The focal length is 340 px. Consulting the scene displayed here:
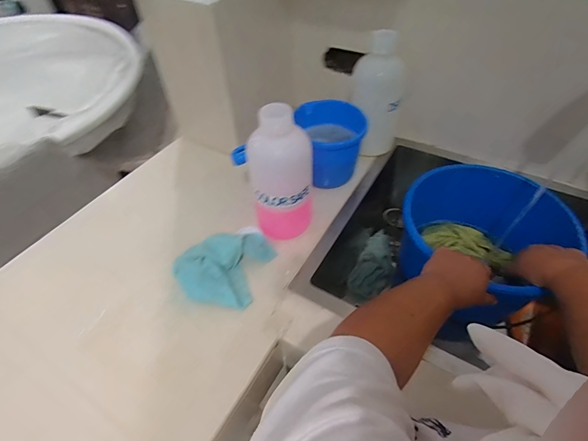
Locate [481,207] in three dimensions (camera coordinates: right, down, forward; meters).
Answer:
(0.371, -0.025, 0.674)

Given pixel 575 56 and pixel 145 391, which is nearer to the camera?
pixel 145 391

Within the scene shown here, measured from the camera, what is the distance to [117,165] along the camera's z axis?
1.56 m

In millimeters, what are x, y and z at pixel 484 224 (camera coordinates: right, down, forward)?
(389, 9, 694)

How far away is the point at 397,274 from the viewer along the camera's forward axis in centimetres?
76.5

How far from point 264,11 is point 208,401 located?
0.77m

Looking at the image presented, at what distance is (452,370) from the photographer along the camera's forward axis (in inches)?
17.13

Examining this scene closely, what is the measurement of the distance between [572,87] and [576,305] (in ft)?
1.29

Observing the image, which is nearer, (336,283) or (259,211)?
(259,211)

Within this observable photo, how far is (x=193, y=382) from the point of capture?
1.443ft

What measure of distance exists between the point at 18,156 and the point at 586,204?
1.25 metres

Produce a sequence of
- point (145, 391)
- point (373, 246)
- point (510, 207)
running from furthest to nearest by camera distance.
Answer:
point (373, 246), point (510, 207), point (145, 391)

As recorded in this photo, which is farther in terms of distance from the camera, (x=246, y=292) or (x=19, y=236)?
(x=19, y=236)

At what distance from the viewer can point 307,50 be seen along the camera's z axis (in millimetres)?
766

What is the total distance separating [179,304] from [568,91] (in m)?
0.72

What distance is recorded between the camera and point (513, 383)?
0.19m

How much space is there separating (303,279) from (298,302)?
0.04 meters

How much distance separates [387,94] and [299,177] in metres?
0.33

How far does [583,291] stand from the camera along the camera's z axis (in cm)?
38.4

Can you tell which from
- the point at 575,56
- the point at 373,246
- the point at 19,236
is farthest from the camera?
the point at 19,236

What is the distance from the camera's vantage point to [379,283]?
0.77 meters

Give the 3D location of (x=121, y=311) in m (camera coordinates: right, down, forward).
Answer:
(-0.252, 0.133, 0.491)

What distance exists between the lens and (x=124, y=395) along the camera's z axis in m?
0.42
